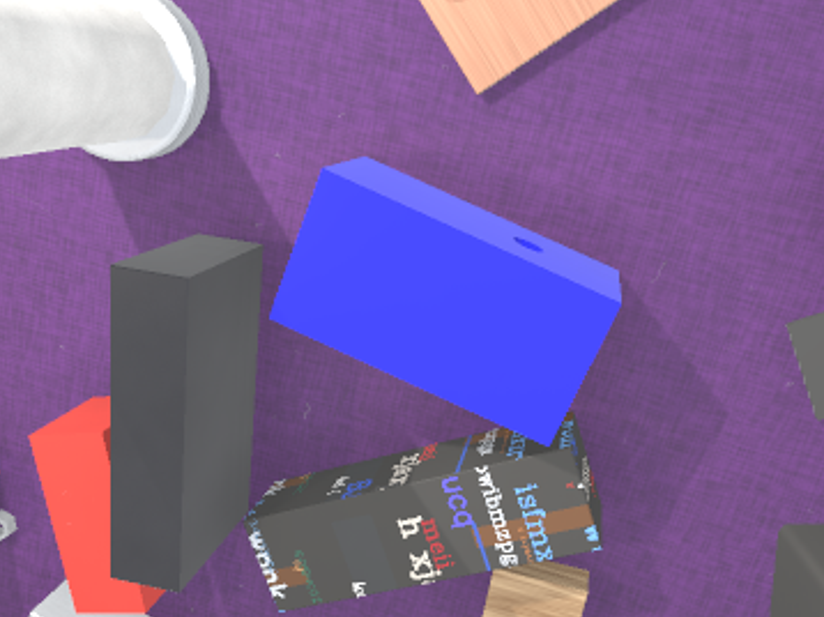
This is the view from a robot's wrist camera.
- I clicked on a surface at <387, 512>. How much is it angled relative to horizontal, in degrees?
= 0
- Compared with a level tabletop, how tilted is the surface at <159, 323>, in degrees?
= 0
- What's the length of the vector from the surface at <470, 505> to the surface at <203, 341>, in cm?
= 15.7
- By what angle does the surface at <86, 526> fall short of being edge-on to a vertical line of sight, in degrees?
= 90
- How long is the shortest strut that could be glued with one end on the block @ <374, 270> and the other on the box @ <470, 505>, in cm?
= 1.2
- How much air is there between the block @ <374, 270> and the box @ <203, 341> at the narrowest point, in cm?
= 3.2
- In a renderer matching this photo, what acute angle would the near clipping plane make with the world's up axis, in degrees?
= 71
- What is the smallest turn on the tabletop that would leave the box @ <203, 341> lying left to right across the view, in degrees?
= 84
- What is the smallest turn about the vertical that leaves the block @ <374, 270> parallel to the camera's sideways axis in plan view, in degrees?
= 22
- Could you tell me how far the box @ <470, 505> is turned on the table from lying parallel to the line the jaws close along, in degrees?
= 17
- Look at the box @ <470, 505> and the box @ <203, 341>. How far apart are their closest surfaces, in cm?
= 1.6
